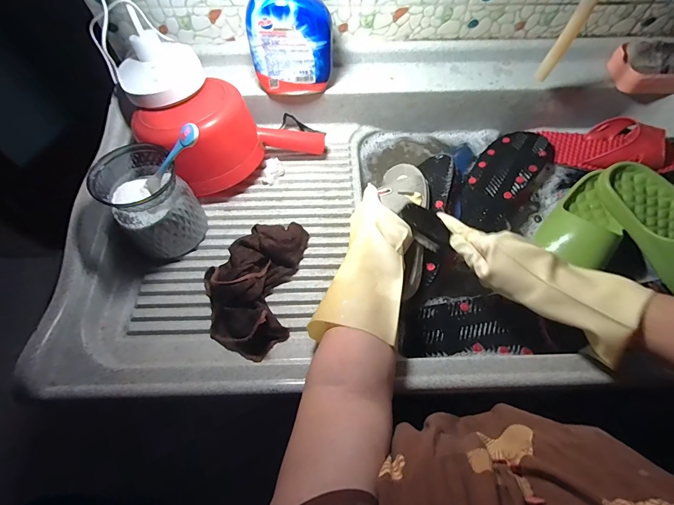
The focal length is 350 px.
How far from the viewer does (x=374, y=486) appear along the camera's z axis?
0.757 ft

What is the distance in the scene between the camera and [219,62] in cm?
59.9

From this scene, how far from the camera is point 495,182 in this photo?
603mm

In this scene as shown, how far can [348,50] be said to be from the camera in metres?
0.601

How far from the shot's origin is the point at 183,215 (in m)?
0.461

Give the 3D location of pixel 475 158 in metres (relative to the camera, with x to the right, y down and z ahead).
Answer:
(0.256, -0.174, 0.648)

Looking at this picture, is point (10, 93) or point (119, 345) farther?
point (10, 93)

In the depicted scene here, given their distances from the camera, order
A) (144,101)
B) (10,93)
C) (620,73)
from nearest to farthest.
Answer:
1. (144,101)
2. (620,73)
3. (10,93)

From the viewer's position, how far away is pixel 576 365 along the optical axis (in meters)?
0.402

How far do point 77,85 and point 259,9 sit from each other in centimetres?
109.9

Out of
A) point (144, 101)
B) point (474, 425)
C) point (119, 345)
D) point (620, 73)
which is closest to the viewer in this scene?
point (474, 425)

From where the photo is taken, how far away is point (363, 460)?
0.248 meters

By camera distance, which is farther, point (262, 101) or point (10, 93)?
point (10, 93)

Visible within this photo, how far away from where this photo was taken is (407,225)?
0.495 meters

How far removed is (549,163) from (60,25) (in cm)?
146.5

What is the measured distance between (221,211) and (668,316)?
0.549m

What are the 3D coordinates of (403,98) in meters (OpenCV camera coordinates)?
(0.116, -0.267, 0.610)

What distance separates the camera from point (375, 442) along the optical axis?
0.277 metres

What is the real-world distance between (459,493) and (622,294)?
0.274 metres

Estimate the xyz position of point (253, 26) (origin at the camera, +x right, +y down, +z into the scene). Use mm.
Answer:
(-116, -317, 493)

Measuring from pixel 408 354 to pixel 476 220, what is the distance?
10.02 inches

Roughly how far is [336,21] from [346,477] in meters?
0.624

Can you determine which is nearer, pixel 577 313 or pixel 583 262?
pixel 577 313
